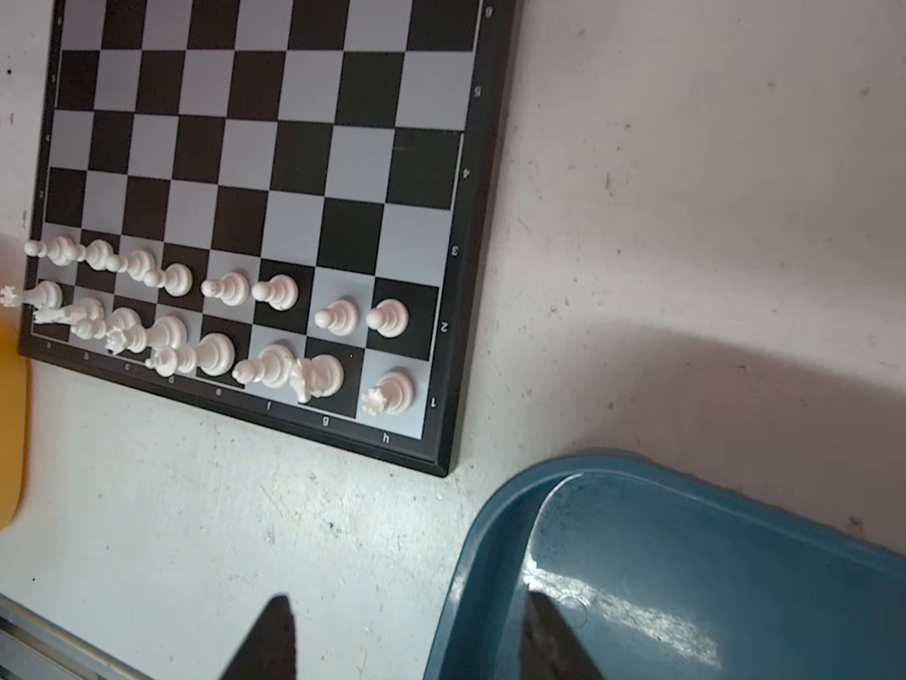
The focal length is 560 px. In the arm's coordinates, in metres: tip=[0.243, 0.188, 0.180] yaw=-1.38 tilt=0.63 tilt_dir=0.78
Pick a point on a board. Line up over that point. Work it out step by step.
Board: at (275, 107)
Spot straight below the gripper: (508, 474)
Error right in the image ≈ -0.123 m
Error up in the image ≈ 0.149 m
Image right, in the arm's axes = (cos(yaw), sin(yaw)) = (cos(-1.38), sin(-1.38)) = (0.190, -0.982)
Image up, in the arm's axes = (-sin(yaw), cos(yaw)) = (0.982, 0.190)
Move = error right * image right + error up * image up = -0.123 * (0.190, -0.982) + 0.149 * (0.982, 0.190) = (0.123, 0.149) m
Goal = tip + move = (0.243, 0.188) + (0.123, 0.149) = (0.366, 0.337) m
Length of the move = sqrt(0.123^2 + 0.149^2) = 0.193 m
Lined up to begin with (within 0.02 m)? 0.193 >= 0.02, so no
